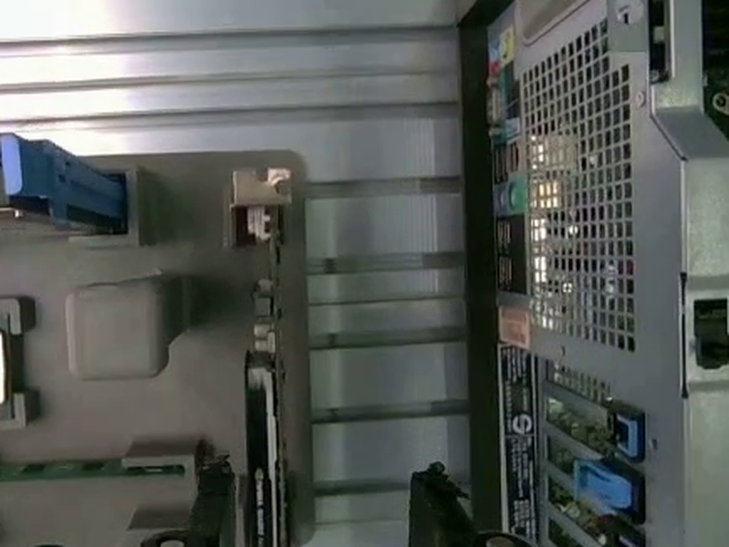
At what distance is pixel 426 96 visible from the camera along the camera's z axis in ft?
1.159

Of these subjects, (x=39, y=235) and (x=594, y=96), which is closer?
(x=594, y=96)

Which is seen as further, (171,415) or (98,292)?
(171,415)

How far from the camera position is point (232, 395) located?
338mm

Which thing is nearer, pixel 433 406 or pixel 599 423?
pixel 599 423

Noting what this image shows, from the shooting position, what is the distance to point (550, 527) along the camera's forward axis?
0.342 metres

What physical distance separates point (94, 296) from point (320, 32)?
0.210 meters

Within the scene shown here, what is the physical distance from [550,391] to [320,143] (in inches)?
6.72

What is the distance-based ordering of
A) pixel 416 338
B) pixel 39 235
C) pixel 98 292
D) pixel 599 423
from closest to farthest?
1. pixel 98 292
2. pixel 599 423
3. pixel 39 235
4. pixel 416 338

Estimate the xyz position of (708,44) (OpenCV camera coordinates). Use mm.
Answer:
(171, -115, 350)

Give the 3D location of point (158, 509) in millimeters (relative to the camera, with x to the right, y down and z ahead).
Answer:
(-107, 122, 331)

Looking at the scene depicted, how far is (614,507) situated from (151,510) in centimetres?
22.3

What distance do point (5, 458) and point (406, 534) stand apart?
21.6 centimetres

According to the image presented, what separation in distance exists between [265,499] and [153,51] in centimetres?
22.8

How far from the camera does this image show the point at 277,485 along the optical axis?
0.269m

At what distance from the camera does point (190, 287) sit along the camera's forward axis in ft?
1.090

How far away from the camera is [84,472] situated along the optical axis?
1.004 feet

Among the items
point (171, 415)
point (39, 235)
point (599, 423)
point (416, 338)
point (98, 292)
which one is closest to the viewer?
point (98, 292)

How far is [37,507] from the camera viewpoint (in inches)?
12.68

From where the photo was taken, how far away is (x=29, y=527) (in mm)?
322

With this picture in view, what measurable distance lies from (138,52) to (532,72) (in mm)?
194

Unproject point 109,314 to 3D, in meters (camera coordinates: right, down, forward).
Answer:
(-0.077, 0.012, 0.193)

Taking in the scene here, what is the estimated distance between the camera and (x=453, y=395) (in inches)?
14.18
